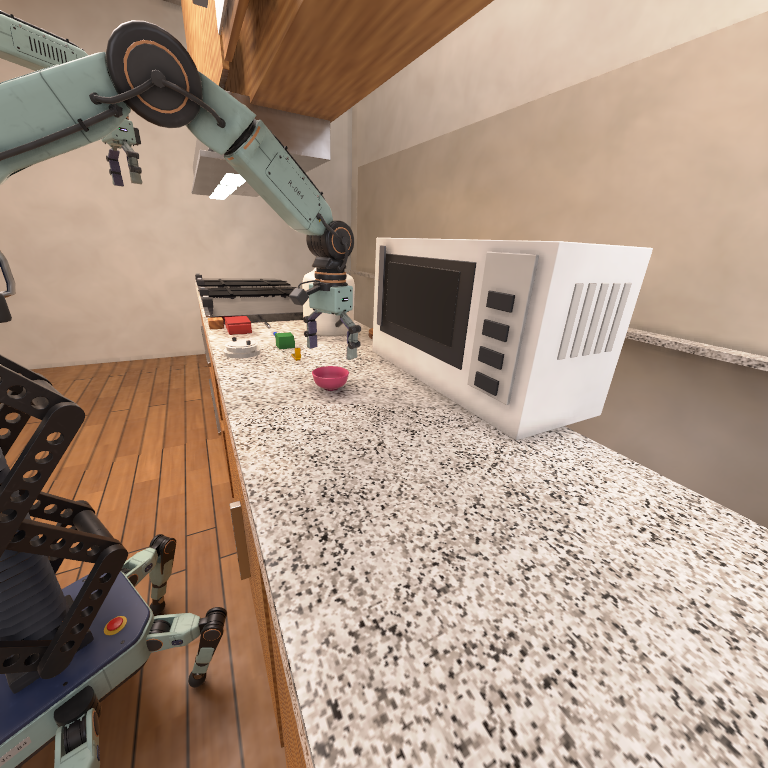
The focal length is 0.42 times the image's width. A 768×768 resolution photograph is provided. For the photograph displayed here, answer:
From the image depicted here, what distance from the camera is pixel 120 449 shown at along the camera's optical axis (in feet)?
6.869

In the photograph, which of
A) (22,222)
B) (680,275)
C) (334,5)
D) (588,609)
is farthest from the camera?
(22,222)

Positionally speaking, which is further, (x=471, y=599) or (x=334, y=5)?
(x=334, y=5)

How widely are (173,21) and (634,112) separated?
362.2 cm

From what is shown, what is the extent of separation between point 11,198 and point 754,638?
447.3 centimetres

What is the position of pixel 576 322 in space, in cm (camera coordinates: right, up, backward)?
(33.2, 10.6, -59.7)

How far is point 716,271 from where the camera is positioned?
1265mm

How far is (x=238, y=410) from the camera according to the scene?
69.8 cm

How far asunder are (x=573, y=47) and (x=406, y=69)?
1630 millimetres

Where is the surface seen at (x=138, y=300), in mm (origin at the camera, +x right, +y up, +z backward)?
(-2404, 818, -3394)

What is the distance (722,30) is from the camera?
3.831ft

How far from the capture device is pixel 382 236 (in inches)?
132.03

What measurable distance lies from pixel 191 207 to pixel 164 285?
79.9 cm

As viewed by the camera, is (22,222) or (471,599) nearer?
(471,599)

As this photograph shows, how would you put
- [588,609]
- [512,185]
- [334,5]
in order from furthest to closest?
[512,185], [334,5], [588,609]

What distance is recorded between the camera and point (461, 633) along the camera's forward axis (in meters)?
0.315

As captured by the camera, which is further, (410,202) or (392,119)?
(392,119)

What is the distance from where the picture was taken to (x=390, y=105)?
120.20 inches

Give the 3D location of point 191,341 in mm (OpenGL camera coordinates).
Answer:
(-2077, 459, -3739)

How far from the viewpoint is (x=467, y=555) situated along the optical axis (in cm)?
39.5

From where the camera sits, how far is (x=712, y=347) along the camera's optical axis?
1.262 meters

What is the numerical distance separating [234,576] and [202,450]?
1.001 meters

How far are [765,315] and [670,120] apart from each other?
81.1cm
